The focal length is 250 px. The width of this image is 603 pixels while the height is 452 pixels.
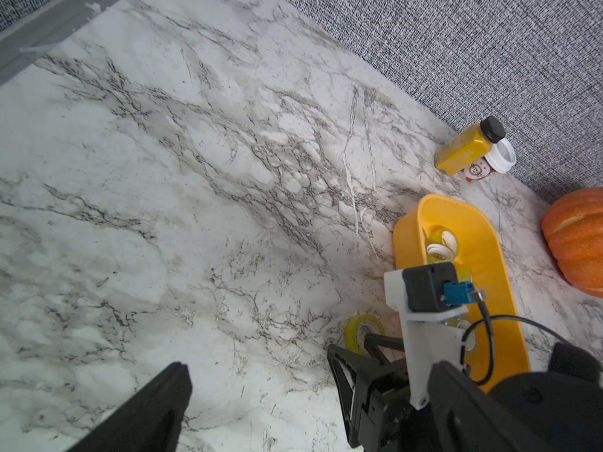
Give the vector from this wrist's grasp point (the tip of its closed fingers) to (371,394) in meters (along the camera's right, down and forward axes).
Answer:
(0.049, 0.062, 0.085)

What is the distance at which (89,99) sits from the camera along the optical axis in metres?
0.267

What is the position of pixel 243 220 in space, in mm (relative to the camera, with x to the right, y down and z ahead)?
(-65, -5, 290)

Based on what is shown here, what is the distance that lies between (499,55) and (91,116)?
0.633 metres

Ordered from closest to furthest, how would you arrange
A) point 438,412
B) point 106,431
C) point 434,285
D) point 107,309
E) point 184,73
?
point 106,431, point 438,412, point 434,285, point 107,309, point 184,73

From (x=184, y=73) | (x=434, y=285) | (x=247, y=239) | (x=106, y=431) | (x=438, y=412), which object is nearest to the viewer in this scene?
(x=106, y=431)

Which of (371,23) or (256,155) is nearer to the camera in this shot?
(256,155)

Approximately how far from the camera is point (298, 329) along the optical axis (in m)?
0.275

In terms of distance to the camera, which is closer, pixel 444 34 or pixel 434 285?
pixel 434 285

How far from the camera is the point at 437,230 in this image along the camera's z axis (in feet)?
1.261

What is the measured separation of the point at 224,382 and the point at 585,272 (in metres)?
0.656

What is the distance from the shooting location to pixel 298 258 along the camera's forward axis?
303 mm

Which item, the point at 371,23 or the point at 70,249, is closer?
the point at 70,249

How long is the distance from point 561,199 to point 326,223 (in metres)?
0.553

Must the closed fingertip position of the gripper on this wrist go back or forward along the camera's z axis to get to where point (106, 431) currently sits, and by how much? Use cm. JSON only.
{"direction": "back", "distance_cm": 3.2}

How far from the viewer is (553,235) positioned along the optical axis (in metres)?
0.514

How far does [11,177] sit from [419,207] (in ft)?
1.337

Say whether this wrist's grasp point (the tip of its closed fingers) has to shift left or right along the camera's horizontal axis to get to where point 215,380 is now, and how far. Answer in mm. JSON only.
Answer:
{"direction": "left", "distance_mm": 80}

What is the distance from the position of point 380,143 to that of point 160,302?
1.266ft

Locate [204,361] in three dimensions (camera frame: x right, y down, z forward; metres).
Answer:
(-0.089, 0.116, 0.232)

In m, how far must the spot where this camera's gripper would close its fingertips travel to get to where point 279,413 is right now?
0.190

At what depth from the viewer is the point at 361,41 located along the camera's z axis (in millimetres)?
499

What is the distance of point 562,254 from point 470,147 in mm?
312

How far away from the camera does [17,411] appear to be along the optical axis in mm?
179

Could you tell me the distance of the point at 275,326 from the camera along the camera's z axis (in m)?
0.266

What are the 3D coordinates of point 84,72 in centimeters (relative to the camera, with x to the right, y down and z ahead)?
(-22.9, -15.2, 27.4)

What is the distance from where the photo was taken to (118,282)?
226 millimetres
